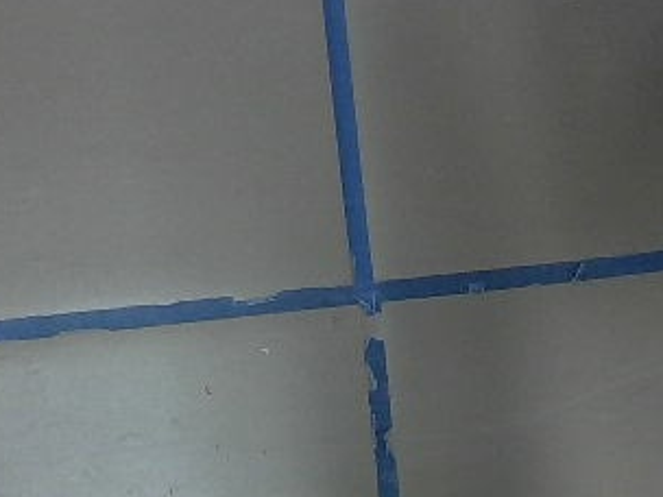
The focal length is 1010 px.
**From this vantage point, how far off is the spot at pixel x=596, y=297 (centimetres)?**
48.6

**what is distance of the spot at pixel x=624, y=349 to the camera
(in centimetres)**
48.6

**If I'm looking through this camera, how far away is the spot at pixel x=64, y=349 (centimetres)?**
47.5

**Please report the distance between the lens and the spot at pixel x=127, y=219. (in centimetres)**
47.8

